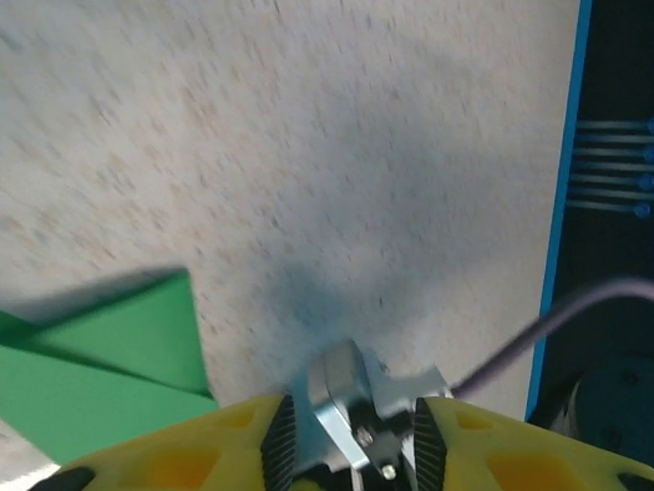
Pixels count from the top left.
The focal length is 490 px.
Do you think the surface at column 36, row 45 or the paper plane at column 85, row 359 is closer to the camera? surface at column 36, row 45
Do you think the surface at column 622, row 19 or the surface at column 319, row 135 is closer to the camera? surface at column 319, row 135
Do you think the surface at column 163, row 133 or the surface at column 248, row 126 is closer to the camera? surface at column 163, row 133
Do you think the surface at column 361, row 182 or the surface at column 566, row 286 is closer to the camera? surface at column 361, row 182
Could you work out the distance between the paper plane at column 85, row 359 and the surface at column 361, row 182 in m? 0.168
